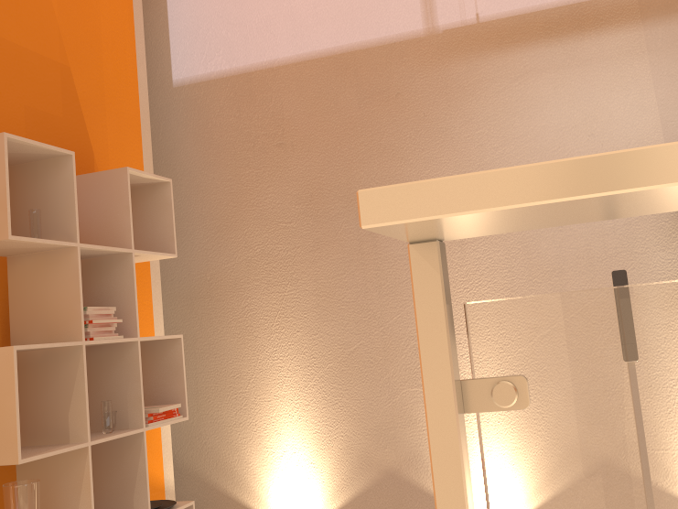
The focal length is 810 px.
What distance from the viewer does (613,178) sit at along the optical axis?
21.7 inches

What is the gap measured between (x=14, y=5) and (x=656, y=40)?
3205 millimetres

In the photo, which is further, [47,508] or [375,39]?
[375,39]

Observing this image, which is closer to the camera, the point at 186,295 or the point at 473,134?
the point at 473,134

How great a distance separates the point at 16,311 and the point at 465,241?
2.31m

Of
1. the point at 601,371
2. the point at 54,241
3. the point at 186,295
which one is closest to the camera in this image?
the point at 601,371

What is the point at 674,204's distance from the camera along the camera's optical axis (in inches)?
25.4

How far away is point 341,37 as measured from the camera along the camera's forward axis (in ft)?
15.7

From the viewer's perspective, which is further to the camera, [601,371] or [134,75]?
[134,75]

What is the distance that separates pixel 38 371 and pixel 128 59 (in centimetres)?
202

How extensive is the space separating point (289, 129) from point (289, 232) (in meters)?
0.62

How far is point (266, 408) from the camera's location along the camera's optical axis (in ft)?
15.7

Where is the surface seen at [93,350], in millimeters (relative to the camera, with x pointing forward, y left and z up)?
(3770, 1119, -435)

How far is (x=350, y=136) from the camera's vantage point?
4727 millimetres

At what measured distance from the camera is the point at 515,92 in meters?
4.42

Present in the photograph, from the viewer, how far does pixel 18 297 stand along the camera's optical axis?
344 centimetres

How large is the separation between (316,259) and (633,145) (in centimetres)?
187

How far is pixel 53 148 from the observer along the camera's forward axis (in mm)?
3289

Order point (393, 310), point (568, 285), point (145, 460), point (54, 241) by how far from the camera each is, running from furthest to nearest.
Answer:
point (393, 310) → point (568, 285) → point (145, 460) → point (54, 241)

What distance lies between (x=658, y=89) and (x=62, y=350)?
3176mm

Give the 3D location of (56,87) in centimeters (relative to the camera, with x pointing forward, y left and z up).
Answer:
(400, 138, 82)

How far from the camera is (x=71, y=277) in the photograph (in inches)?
132

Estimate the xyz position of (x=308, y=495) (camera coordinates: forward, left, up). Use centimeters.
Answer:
(468, 17, -137)
